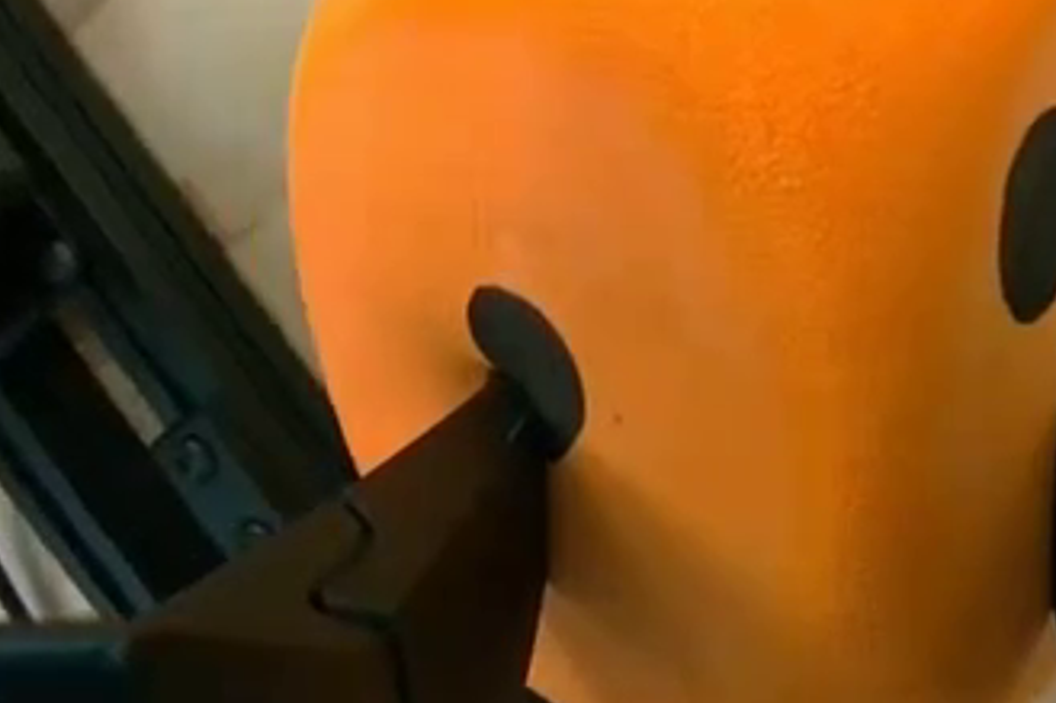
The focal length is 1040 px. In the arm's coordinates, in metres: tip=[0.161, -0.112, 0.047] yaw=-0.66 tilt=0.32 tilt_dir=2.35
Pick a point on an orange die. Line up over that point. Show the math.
Orange die: pixel (755, 245)
Spot straight below the gripper: (778, 403)
Gap right in the picture ≈ 0.004 m
Gap up in the picture ≈ 0.027 m
Picture right, in the arm's axes = (cos(yaw), sin(yaw)) = (cos(-0.66), sin(-0.66)) = (0.790, -0.613)
Picture up, in the arm's axes = (-sin(yaw), cos(yaw)) = (0.613, 0.790)
Move = gap right · picture right + gap up · picture up = 0.004 · (0.790, -0.613) + 0.027 · (0.613, 0.790) = (0.020, 0.019) m
Target = tip + move = (0.161, -0.112) + (0.020, 0.019) = (0.181, -0.093) m
Distance to move = √(0.020² + 0.019²) = 0.028 m
Lined up already (within 0.02 m)? 0.028 ≥ 0.02, so no
